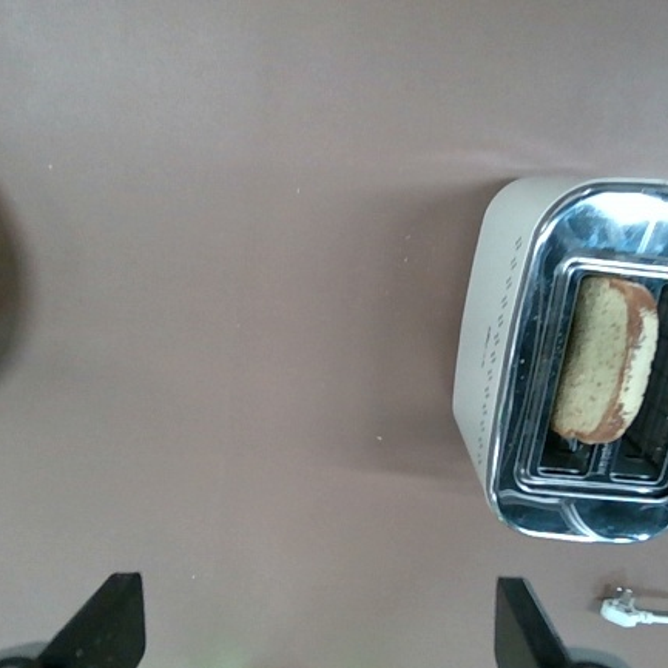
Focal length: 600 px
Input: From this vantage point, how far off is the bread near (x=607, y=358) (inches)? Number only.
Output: 14.2
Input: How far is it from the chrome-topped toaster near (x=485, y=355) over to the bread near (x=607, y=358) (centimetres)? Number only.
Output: 10.7
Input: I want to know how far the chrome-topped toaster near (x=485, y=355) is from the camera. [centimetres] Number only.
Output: 45.2
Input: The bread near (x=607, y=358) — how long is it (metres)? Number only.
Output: 0.102
